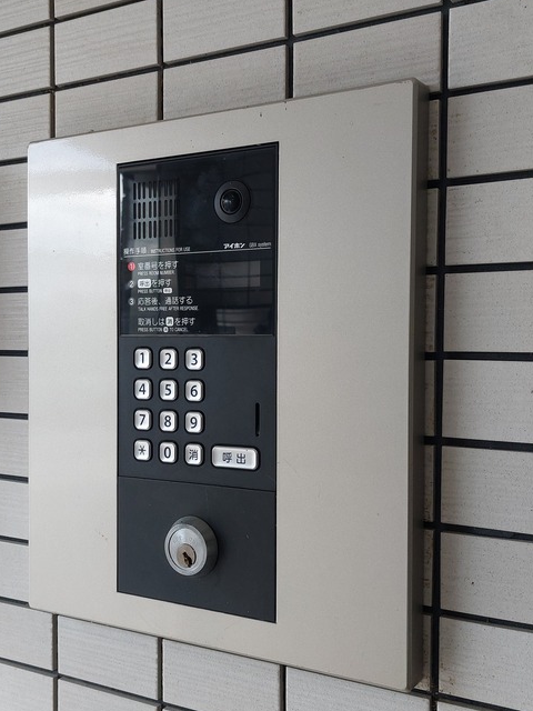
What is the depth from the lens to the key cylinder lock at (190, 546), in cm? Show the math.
Edges: (190, 516), (190, 576)
Real size parallel to the image plane ≈ 4.0 cm
Size in the image = 576 − 516 = 60 px
Focal length ≈ 740 px
Depth = focal length × real size ÷ size in the image = 740 × 4.0 ÷ 60 = 49.3 cm
